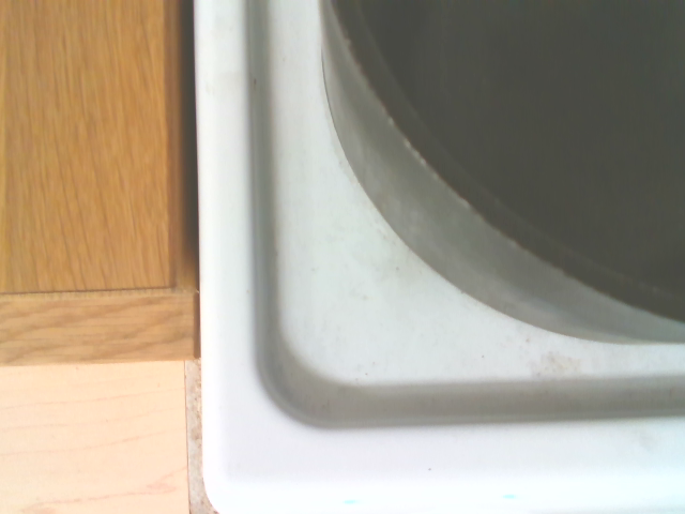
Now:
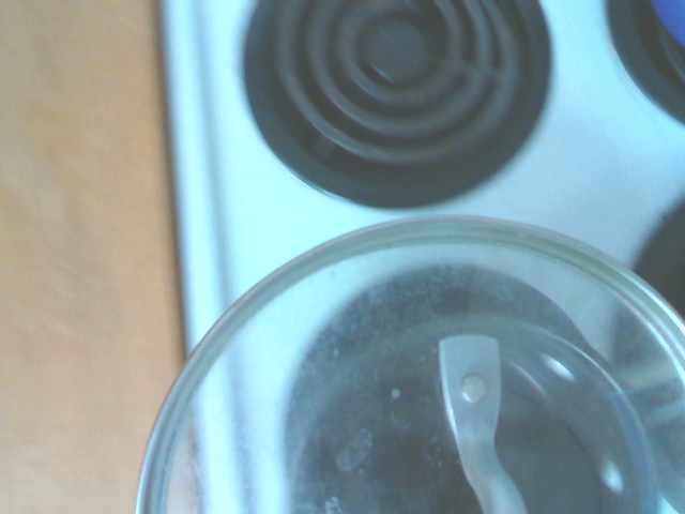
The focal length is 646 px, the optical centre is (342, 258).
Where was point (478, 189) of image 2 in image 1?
out of view
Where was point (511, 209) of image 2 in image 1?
out of view
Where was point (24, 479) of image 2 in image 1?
out of view
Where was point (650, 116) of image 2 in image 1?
out of view
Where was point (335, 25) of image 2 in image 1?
out of view
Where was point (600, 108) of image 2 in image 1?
out of view
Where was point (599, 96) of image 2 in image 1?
out of view
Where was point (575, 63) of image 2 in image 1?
out of view
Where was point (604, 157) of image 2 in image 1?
out of view
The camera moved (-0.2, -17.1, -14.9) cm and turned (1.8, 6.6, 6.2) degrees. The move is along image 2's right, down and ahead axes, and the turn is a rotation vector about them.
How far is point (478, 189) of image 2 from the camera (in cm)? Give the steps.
Match in image 1: out of view, so can't triangulate
Depth ≈ 36.5 cm
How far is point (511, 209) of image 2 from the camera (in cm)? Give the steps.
Match in image 1: out of view, so can't triangulate
Depth ≈ 36.9 cm
